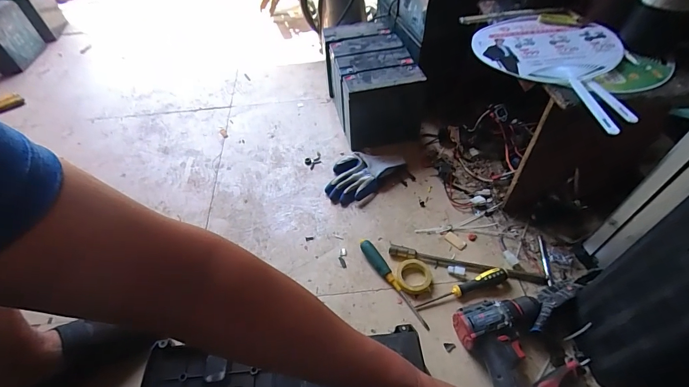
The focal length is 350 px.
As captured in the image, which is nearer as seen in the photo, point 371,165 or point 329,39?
point 371,165

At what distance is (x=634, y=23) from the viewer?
543 millimetres

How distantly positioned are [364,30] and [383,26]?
0.058 meters

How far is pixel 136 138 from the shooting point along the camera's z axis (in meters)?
0.922

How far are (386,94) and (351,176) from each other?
0.193m

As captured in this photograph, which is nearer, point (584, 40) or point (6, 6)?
point (584, 40)

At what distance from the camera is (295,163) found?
85.0 centimetres

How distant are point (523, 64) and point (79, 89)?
4.083 feet

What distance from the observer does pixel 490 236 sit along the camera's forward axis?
0.690 metres

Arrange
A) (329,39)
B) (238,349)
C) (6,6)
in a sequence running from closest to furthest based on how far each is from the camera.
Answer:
(238,349) < (329,39) < (6,6)

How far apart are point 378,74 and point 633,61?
44.3 cm

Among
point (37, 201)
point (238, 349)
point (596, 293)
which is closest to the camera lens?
point (37, 201)

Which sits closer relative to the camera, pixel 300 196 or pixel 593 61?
pixel 593 61

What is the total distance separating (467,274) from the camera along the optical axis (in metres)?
0.638

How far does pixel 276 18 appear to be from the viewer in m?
1.367

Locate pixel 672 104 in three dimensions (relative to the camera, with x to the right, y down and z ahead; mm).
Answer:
(489, -132, 517)

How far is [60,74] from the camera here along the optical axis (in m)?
1.144

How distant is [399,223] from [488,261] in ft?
0.600

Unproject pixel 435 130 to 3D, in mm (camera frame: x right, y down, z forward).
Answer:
(229, -158, 873)

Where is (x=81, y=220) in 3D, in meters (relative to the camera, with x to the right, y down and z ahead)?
(-0.174, 0.018, 0.230)

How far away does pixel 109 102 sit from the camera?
1.046m

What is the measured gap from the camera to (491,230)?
27.47 inches

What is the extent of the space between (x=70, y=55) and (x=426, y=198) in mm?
1280
